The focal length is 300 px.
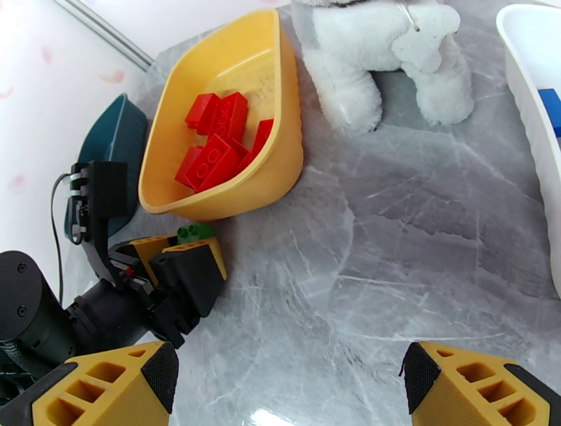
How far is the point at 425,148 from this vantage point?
0.672 feet

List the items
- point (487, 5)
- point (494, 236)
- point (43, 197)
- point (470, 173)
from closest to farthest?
point (494, 236) < point (470, 173) < point (487, 5) < point (43, 197)

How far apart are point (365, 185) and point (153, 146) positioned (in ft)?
0.716

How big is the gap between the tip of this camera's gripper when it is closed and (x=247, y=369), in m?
0.151

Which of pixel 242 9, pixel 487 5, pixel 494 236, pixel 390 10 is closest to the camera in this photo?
pixel 390 10

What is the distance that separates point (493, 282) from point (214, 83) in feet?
1.265

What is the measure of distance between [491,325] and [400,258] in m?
0.082

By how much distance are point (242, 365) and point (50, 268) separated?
589 millimetres

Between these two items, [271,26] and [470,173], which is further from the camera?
[271,26]

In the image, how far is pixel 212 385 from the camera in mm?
226

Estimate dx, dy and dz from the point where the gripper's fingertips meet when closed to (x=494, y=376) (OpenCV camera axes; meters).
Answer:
(0.056, -0.003, -0.033)

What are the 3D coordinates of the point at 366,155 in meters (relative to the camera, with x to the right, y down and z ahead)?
(0.063, -0.048, 0.228)

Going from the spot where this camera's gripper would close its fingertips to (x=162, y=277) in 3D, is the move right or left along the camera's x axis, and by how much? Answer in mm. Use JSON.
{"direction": "left", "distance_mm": 95}

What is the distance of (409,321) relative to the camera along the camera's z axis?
0.567 ft

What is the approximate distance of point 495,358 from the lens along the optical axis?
0.216 feet

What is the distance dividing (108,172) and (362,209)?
0.614ft

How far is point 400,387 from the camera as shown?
0.519 feet

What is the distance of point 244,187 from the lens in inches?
7.84

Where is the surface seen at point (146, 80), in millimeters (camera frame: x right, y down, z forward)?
(-316, -300, 550)

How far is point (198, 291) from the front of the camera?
8.39 inches

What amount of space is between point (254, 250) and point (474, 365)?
203 millimetres

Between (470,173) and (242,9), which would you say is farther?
(242,9)

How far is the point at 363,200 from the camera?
0.713ft

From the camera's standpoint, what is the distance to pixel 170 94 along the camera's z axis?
319mm

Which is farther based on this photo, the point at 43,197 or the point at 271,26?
the point at 43,197

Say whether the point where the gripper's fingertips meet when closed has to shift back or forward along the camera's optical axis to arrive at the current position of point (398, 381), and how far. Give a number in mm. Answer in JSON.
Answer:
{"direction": "forward", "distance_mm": 71}

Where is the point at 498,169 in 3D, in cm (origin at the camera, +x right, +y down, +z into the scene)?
(15.3, -3.3, 17.0)
